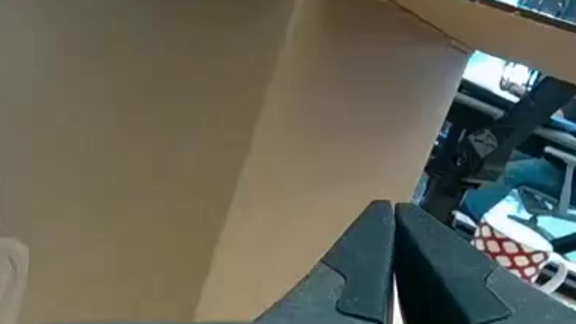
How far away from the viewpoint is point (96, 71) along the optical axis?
0.259 meters

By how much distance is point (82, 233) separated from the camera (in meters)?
0.282

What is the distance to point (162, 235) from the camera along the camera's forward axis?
0.258 meters

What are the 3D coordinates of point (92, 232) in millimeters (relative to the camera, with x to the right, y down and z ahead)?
(-103, 37, 278)

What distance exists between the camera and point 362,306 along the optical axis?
61 mm

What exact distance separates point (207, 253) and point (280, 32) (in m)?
0.113

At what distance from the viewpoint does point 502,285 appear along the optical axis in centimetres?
6.4

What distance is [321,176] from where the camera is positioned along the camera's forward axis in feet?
0.895

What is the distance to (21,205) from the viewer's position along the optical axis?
303 mm

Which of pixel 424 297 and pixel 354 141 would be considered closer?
pixel 424 297

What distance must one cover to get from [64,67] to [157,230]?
99 millimetres

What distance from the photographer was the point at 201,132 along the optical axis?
0.777ft

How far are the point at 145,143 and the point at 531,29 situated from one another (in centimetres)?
18.3

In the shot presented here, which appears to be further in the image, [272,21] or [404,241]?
[272,21]

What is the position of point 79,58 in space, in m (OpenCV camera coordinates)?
(-0.106, -0.054, 0.263)

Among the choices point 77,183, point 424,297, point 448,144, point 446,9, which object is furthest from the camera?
point 448,144

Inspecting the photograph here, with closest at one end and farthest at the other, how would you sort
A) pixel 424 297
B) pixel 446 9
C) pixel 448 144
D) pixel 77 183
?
pixel 424 297 < pixel 446 9 < pixel 77 183 < pixel 448 144

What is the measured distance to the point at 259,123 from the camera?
22.3cm

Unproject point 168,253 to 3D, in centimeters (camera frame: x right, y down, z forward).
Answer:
(-5.9, 4.6, 25.8)

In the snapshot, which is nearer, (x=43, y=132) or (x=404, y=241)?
(x=404, y=241)

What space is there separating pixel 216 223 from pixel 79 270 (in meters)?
0.096

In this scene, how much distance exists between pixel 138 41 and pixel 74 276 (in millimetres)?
137

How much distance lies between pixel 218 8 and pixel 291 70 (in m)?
0.043
